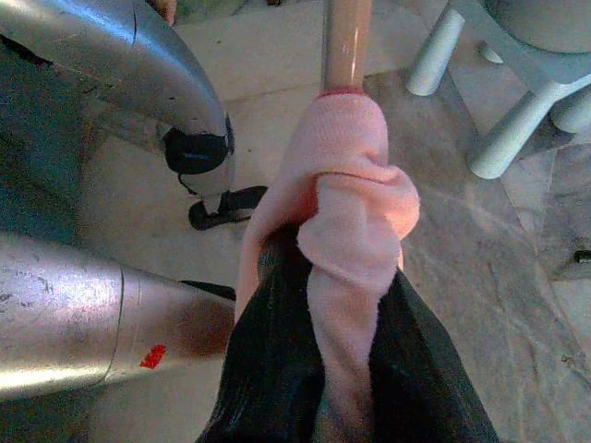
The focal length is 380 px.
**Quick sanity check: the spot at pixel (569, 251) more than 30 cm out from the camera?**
Yes.

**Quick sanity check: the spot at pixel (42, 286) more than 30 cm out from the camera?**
No.

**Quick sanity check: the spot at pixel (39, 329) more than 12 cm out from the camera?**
Yes.

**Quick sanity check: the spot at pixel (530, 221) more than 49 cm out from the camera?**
Yes.

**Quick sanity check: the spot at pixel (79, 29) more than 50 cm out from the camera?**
No.

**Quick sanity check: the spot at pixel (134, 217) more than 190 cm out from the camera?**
No.

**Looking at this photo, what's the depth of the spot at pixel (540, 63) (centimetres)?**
58.7

